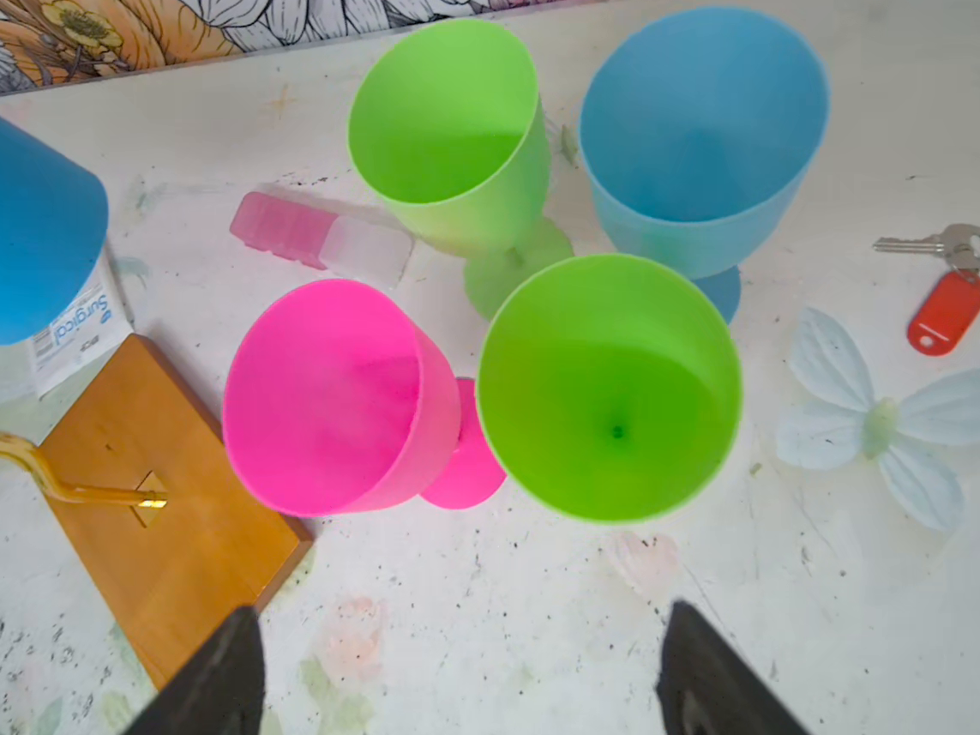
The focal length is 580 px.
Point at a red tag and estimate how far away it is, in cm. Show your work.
Position in the image: (953, 304)
Edge pixels: (920, 352), (975, 273)
Span in the image = sqrt((975 - 920)**2 + (352 - 273)**2) = 96 px
Physical span ~ 4.9 cm
Depth = focal length * physical span / span in the image = 580 * 4.9 / 96 = 29.6 cm
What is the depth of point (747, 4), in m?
0.394
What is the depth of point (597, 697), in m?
0.302
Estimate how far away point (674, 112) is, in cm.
25.4
